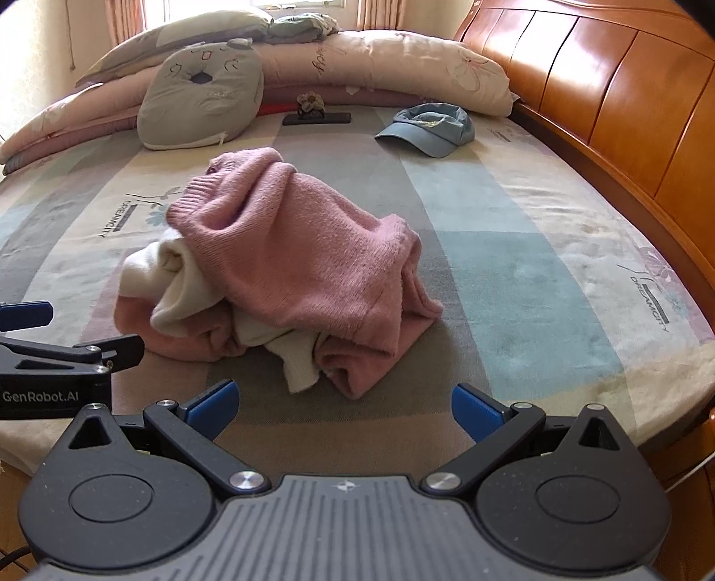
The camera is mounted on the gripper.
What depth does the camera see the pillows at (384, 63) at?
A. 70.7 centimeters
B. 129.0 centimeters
A. 70.7 centimeters

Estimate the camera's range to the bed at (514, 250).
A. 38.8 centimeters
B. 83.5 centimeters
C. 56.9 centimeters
A. 38.8 centimeters

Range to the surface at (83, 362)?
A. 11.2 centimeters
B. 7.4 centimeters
A. 11.2 centimeters

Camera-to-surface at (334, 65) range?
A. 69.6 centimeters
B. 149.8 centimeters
A. 69.6 centimeters

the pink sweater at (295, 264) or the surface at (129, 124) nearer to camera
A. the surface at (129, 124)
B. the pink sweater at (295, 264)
B. the pink sweater at (295, 264)

